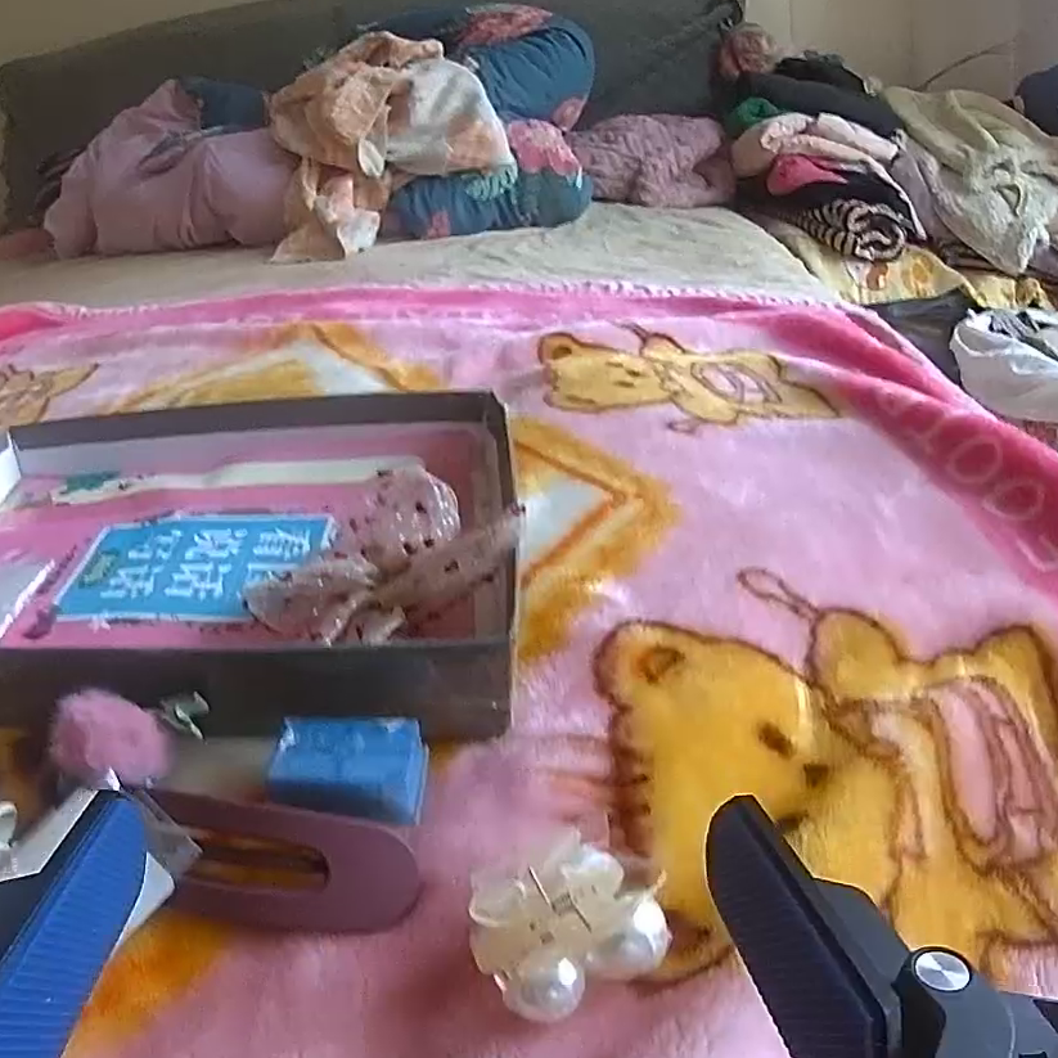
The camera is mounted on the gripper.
> need distance the mauve clip at (293, 876) to the pink pom-pom at (102, 737)
Options: 7.4 cm | 5.1 cm | 11.0 cm
7.4 cm
> need distance the dotted bow at (379, 561) to the dark shallow box at (174, 685)
Options: 9.4 cm | 19.5 cm
9.4 cm
> need distance the blue box at (350, 766) to the pink cartoon blanket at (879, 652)
Options: 85.3 cm | 53.3 cm | 33.3 cm | 20.8 cm
20.8 cm
> Tell me how far into the scene the dark shallow box at (174, 685) sits, measured from the camera.
Options: 109.6 cm | 24.4 cm | 51.8 cm
24.4 cm
> What depth does the camera see the mauve clip at (293, 876) at?
Options: 9.7 cm | 20.2 cm | 4.7 cm
20.2 cm
> In terms of distance to the camera, which is greater: the dotted bow or the pearl clip at (561, 923)?
Options: the pearl clip | the dotted bow
the dotted bow
